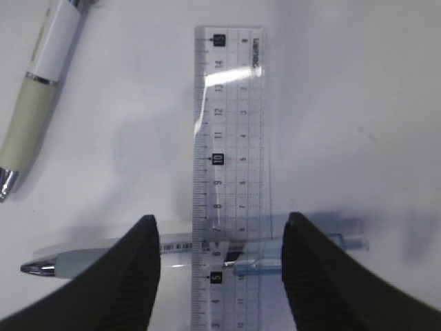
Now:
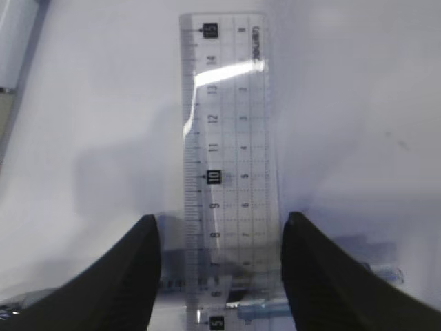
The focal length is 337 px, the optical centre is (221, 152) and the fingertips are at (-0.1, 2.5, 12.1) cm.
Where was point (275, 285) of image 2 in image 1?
[264, 248]
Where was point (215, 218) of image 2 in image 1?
[217, 192]
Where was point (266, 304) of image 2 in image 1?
[256, 263]
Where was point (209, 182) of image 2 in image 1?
[214, 163]
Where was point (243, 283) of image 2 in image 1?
[238, 246]
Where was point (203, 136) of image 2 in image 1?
[210, 125]
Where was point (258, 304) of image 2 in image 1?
[250, 263]
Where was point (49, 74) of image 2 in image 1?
[85, 71]
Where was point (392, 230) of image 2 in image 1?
[361, 208]
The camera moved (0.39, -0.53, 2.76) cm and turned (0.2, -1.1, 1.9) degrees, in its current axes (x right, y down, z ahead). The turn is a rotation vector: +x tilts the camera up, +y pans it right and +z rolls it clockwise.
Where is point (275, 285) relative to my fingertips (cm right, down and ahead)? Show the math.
Same point in image 1: (264, 248)
Lens distortion: small
With the camera's turn undone = (264, 248) rotated by (-0.2, 1.1, -1.9) degrees = (274, 248)
Parallax in y = 248 - 285 = -37 px
Pixels from centre = 248 - 152 = 96 px
Depth = (focal length * move down - pixels from centre * move ahead) / parallax = (337 * (-0.53) - 96 * 2.76) / (-37) = (-178.61 - 264.96) / (-37) = -443.57 / (-37) = 12.0 cm
Right of the camera = (x - centre x) * depth / focal length = (275 - 221) * 12.0 / 337 = 1.9 cm
Down from the camera = (y - centre y) * depth / focal length = (285 - 152) * 12.0 / 337 = 4.7 cm
Offset = (right, down, depth) - fingertips = (1.9, 4.7, 12.0) - (-0.1, 2.5, 12.1) = (2.0, 2.2, -0.1) cm
Is that point where the fingertips would close? no
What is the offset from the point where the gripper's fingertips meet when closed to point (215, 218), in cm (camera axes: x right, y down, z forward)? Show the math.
Same point in image 1: (217, 192)
Lens distortion: small
With the camera's turn undone = (217, 192) rotated by (-0.2, 1.1, -1.9) degrees = (225, 193)
Parallax in y = 193 - 218 = -25 px
Pixels from centre = 193 - 152 = 41 px
Depth = (focal length * move down - pixels from centre * move ahead) / parallax = (337 * (-0.53) - 41 * 2.76) / (-25) = (-178.61 - 113.16) / (-25) = -291.77 / (-25) = 11.7 cm
Right of the camera = (x - centre x) * depth / focal length = (215 - 221) * 11.7 / 337 = -0.2 cm
Down from the camera = (y - centre y) * depth / focal length = (218 - 152) * 11.7 / 337 = 2.3 cm
Offset = (right, down, depth) - fingertips = (-0.2, 2.3, 11.7) - (-0.1, 2.5, 12.1) = (-0.1, -0.2, -0.4) cm
Is that point where the fingertips would close? yes
